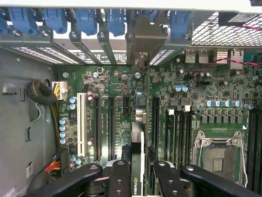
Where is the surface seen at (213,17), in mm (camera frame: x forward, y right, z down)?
(116, 60, -60)

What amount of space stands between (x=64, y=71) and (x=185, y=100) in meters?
0.17

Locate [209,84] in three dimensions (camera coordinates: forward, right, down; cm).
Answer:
(22.9, 11.2, -2.2)

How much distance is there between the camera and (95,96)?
0.737ft

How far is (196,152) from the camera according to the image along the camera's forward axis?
23.4cm

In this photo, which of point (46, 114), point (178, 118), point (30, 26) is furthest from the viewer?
point (178, 118)

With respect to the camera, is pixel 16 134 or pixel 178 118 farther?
pixel 178 118

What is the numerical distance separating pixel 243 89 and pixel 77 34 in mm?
235

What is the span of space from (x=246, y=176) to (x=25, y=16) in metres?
0.32

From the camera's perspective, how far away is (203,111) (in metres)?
0.23

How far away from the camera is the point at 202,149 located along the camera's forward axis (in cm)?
23.3

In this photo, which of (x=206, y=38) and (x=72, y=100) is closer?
(x=206, y=38)

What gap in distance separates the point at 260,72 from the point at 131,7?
0.798 ft

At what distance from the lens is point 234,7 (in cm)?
7.7

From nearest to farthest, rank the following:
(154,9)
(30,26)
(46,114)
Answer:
(154,9), (30,26), (46,114)

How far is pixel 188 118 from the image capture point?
0.23 meters

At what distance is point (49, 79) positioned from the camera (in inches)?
8.39

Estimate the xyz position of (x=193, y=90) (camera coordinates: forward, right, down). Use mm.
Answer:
(230, 90, -14)

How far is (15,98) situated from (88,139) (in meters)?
0.11

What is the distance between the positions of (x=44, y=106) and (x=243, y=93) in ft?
0.89

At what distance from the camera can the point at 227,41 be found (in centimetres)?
17.5

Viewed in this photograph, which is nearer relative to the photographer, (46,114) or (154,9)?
(154,9)

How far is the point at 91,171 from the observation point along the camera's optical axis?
9.2cm
